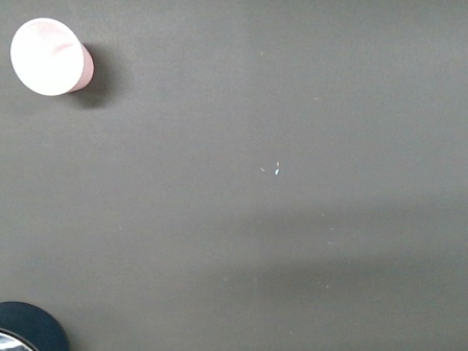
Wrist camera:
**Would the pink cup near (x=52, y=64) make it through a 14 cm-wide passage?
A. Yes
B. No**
A

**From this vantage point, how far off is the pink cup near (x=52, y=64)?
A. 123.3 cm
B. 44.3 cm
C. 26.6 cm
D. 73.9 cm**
B

